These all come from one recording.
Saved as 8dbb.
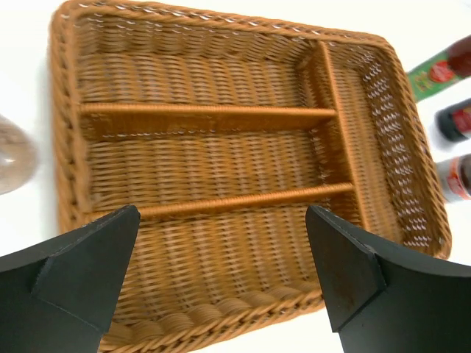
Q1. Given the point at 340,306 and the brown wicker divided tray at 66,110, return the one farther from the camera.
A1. The brown wicker divided tray at 66,110.

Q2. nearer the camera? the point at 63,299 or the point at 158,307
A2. The point at 63,299.

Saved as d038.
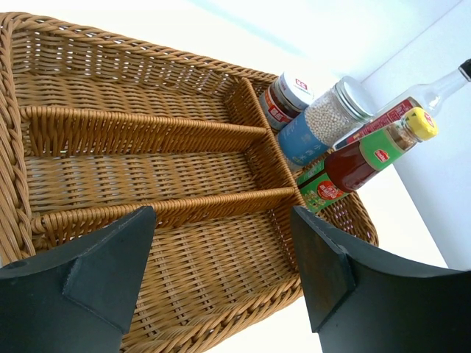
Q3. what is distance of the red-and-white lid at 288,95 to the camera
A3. About 361 mm.

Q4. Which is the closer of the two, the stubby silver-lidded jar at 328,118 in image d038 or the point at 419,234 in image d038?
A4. The stubby silver-lidded jar at 328,118 in image d038.

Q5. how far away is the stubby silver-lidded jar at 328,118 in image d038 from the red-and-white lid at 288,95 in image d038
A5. About 61 mm.

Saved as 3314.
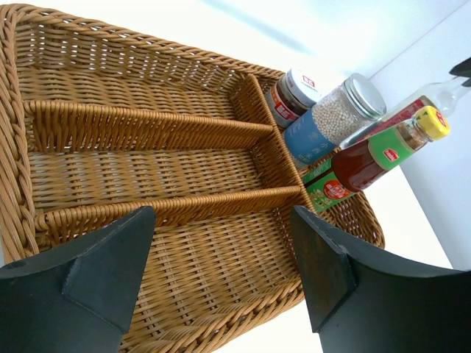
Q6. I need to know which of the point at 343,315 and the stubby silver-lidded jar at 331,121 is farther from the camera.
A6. The stubby silver-lidded jar at 331,121.

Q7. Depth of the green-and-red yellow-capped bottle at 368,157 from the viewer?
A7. About 298 mm.

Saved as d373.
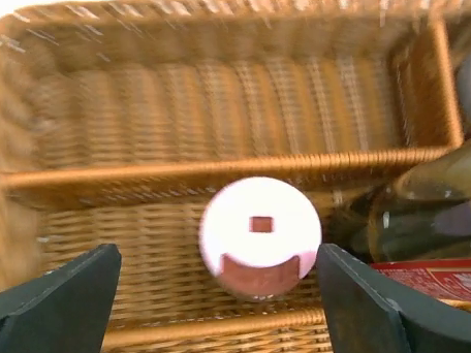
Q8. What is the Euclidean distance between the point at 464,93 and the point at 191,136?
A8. About 176 mm.

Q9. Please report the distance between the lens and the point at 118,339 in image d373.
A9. About 193 mm.

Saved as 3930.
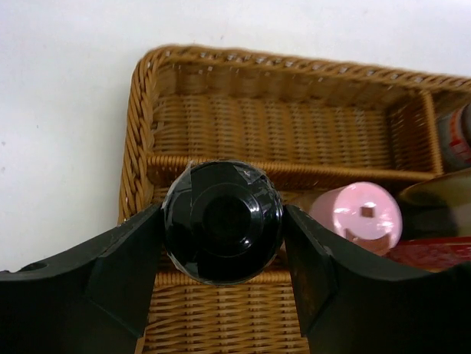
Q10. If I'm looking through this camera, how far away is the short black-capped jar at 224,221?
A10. About 115 mm.

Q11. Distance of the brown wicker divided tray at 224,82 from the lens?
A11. About 283 mm.

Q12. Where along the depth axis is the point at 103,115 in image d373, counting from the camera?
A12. About 276 mm.

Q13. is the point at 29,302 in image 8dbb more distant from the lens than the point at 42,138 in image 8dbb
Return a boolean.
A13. False

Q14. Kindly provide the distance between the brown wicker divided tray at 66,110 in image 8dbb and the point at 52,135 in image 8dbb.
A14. About 63 mm.

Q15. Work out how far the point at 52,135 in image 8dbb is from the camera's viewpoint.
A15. About 260 mm.

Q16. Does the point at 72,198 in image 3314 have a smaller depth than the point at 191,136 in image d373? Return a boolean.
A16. True

